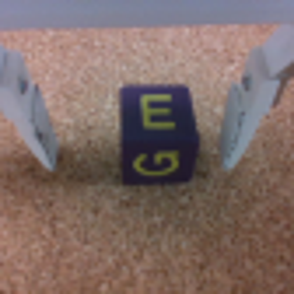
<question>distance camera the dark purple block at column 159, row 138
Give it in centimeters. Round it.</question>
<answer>Roughly 15 centimeters.</answer>
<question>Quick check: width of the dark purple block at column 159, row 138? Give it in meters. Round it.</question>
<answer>Around 0.03 meters across.</answer>
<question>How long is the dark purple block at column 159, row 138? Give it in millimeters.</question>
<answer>That's around 44 millimeters.</answer>
